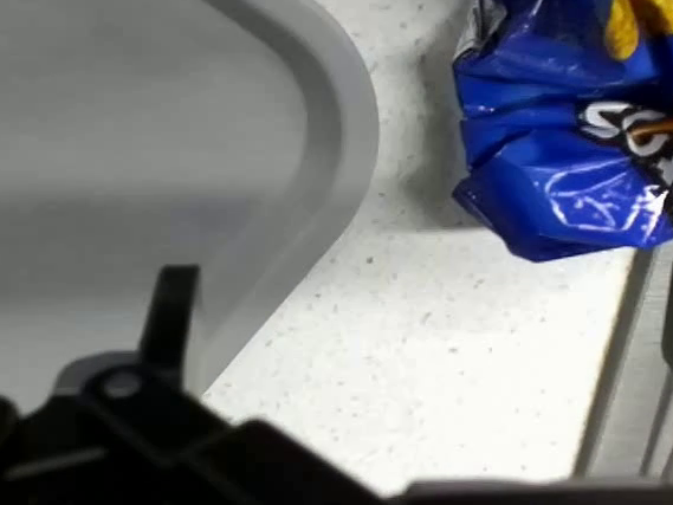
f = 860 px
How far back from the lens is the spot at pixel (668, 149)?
Maybe 25.1 centimeters.
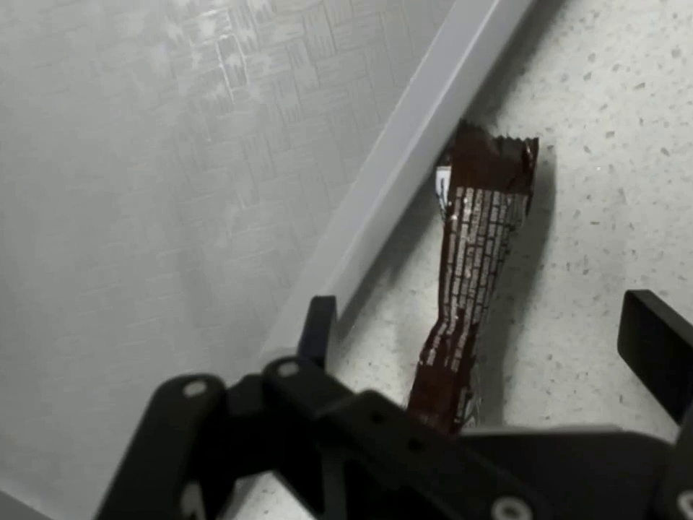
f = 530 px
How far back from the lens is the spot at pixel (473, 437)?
Maybe 9.1 centimeters.
